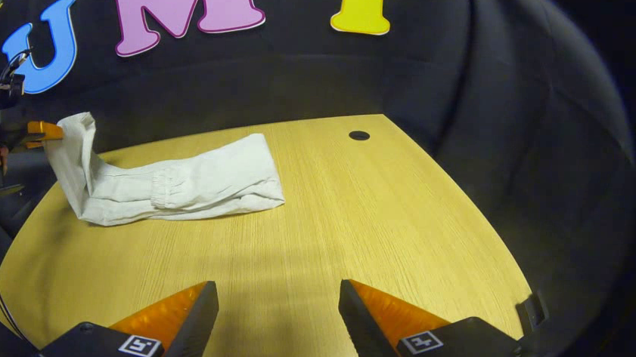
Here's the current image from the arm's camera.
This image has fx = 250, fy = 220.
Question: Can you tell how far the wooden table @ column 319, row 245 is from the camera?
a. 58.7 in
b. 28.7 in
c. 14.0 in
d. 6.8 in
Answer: c. 14.0 in

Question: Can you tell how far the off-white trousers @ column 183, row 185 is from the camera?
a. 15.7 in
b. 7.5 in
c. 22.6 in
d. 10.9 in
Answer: a. 15.7 in

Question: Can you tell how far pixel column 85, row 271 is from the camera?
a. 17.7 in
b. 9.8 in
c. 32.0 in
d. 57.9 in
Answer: b. 9.8 in

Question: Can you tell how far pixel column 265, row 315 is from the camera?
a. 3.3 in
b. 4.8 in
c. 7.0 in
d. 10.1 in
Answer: d. 10.1 in

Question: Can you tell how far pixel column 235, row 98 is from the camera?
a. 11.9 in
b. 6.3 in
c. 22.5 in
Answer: c. 22.5 in

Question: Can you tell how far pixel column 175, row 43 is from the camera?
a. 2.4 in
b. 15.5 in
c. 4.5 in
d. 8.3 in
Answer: b. 15.5 in

